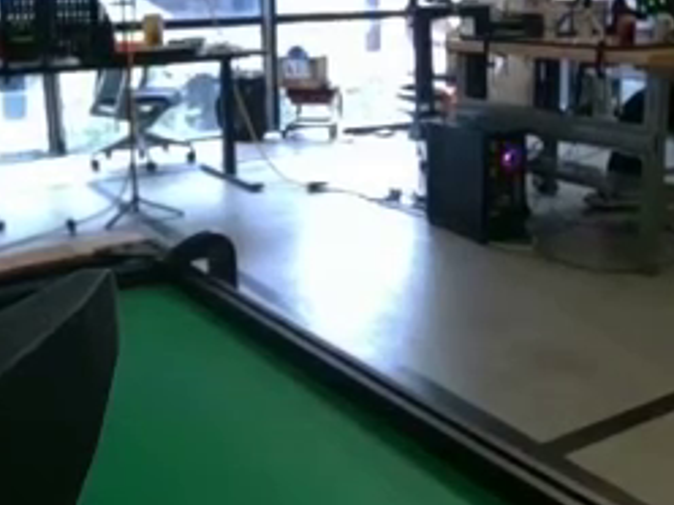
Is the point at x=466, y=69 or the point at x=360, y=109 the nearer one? the point at x=466, y=69
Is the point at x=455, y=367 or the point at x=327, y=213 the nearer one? the point at x=455, y=367
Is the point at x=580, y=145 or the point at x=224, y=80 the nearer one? the point at x=580, y=145
